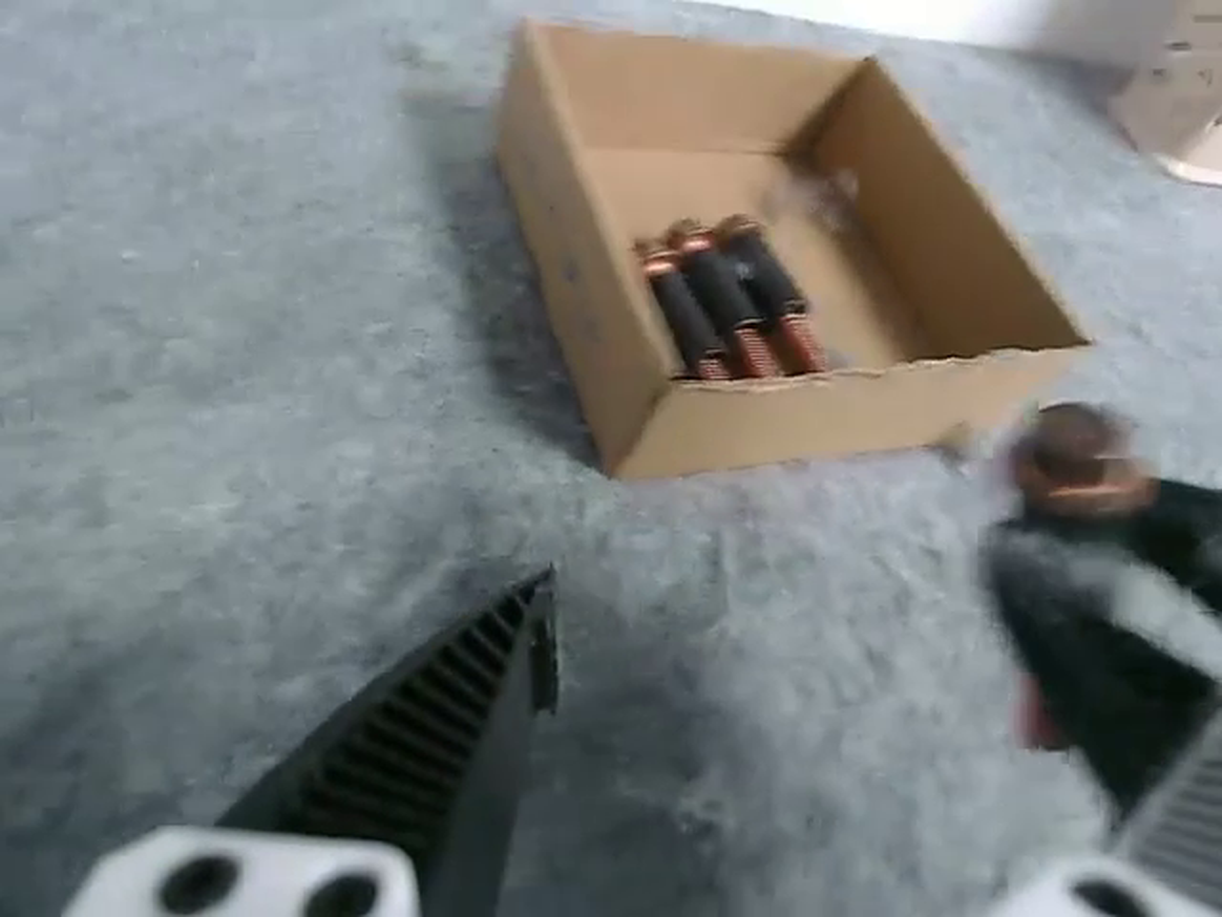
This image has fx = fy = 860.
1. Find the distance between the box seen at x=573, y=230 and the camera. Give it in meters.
~0.257 m
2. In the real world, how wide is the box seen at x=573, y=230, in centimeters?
~15.7 cm
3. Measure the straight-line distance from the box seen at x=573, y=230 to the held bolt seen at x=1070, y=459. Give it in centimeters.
~16.8 cm
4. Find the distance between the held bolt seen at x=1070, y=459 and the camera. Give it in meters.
~0.125 m
